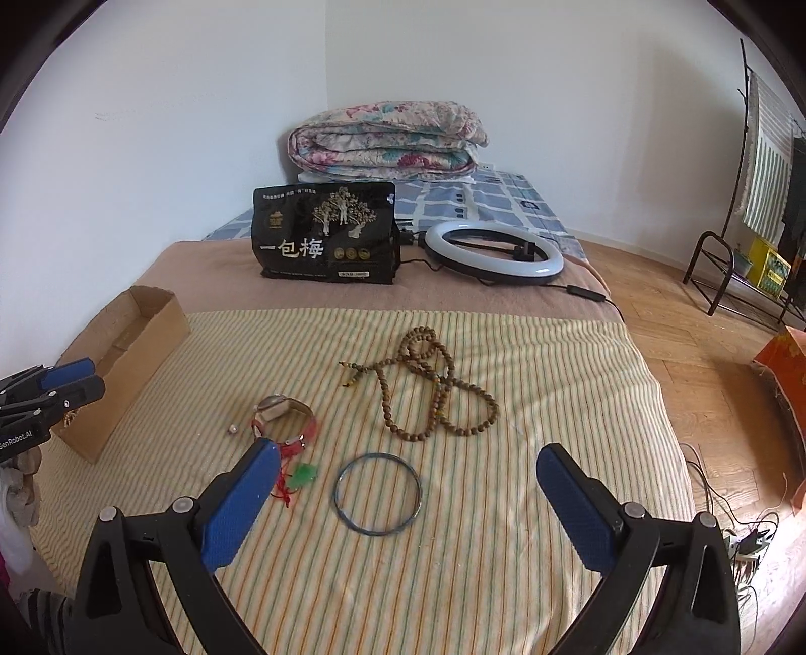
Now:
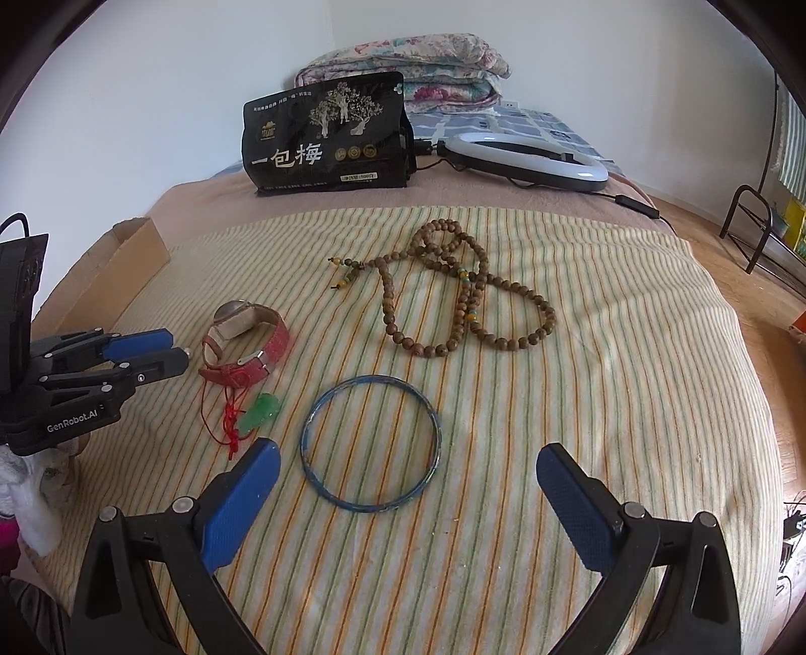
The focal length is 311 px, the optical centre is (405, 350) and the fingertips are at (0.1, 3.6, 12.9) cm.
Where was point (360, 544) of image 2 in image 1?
[376, 554]
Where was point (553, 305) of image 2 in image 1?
[498, 401]
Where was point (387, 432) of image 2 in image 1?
[389, 488]
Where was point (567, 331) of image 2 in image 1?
[506, 420]
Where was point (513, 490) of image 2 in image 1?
[466, 521]
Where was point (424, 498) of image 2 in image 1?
[413, 526]
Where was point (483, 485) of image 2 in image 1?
[448, 518]
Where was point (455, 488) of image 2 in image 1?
[431, 520]
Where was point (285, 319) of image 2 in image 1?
[312, 408]
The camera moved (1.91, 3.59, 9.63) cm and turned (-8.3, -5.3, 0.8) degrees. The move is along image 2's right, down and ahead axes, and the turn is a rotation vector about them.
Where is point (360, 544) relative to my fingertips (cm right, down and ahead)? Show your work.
Match in image 1: (376, 554)
Lens distortion: too large to triangulate
Estimated depth ≈ 11.4 cm
Right of the camera ≈ -1.9 cm
Down from the camera ≈ 8.4 cm
Offset = (right, down, depth) − fingertips = (-1.9, 8.4, 11.4) − (0.1, 3.6, 12.9) = (-2.0, 4.8, -1.5) cm
Between the fingers? no
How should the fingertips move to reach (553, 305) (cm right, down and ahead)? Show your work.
Match in image 1: (498, 401)
Lens distortion: too large to triangulate
Estimated depth ≈ 18.9 cm
Right of the camera ≈ 9.9 cm
Down from the camera ≈ -3.0 cm
Offset = (right, down, depth) − fingertips = (9.9, -3.0, 18.9) − (0.1, 3.6, 12.9) = (9.8, -6.6, 6.0) cm
Between the fingers? no
